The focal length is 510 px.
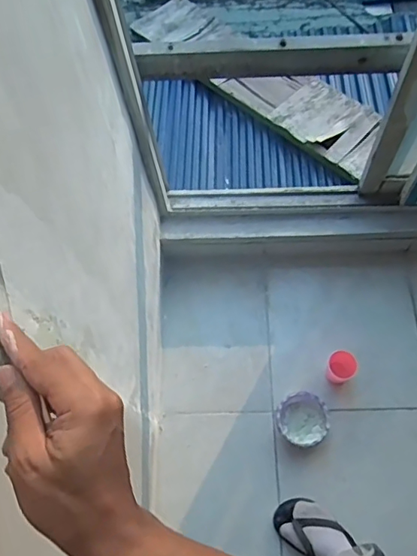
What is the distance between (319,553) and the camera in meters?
1.153

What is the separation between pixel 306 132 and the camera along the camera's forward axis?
2.497 meters

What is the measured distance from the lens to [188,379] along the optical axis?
4.473 feet

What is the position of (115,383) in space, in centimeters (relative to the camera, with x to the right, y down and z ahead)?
(-15.3, 17.3, 84.7)

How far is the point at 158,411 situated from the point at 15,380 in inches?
40.17

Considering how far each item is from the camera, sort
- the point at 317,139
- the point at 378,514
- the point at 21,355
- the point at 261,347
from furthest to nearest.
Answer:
1. the point at 317,139
2. the point at 261,347
3. the point at 378,514
4. the point at 21,355

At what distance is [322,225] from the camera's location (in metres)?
1.418

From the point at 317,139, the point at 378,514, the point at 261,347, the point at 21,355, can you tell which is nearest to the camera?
the point at 21,355

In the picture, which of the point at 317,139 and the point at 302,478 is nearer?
the point at 302,478

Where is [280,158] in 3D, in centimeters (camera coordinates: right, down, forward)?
(35.9, -59.7, 253.3)

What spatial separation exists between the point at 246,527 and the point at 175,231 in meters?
0.756

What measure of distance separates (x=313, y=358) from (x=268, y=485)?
34.1cm

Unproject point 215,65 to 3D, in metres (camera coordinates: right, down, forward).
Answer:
(0.014, -0.440, 1.050)

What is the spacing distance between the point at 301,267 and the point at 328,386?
33.2cm

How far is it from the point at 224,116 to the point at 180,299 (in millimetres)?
1513

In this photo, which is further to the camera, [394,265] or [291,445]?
[394,265]

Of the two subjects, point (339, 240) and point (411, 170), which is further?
point (339, 240)

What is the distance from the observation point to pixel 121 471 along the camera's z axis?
32.2 centimetres

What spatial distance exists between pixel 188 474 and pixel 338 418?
0.392m

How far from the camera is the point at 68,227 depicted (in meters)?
0.619

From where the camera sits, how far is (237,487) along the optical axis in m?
1.254

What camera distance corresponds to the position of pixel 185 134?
2613mm

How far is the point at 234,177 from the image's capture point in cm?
253.6
